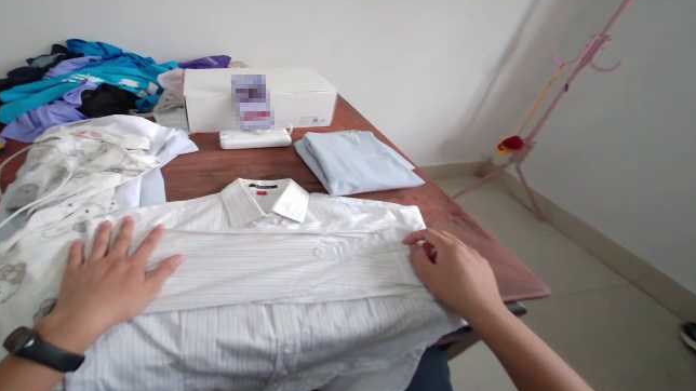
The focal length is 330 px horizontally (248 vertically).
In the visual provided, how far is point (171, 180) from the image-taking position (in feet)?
1.824

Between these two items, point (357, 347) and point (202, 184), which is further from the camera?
point (202, 184)

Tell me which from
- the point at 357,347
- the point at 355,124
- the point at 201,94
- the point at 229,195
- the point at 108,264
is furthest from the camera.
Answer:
the point at 355,124

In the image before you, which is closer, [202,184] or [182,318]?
[182,318]

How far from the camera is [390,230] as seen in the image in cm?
53.7

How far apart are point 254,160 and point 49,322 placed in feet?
1.405

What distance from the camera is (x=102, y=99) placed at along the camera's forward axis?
24.85 inches

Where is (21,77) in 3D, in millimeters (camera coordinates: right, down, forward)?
(-807, -365, 617)

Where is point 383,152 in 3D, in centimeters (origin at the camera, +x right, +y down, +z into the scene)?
(6.6, -11.2, 67.3)

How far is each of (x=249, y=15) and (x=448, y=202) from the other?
2.997 ft

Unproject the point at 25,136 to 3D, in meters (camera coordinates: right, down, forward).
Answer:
(-0.703, -0.150, 0.586)

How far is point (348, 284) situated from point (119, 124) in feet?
1.813

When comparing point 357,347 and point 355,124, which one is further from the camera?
point 355,124

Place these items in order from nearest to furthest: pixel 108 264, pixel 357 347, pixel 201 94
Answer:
1. pixel 108 264
2. pixel 357 347
3. pixel 201 94

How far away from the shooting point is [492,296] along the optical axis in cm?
45.7

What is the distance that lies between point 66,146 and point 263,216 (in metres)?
0.372

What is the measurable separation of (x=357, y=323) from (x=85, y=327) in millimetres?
280

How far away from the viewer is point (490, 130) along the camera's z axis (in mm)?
1743

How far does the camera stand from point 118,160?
48.2cm

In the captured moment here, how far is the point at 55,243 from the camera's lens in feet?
1.289

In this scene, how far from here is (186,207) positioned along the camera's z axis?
0.507 meters

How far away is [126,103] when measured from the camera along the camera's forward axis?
69.0 cm

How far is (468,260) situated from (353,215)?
16.6cm
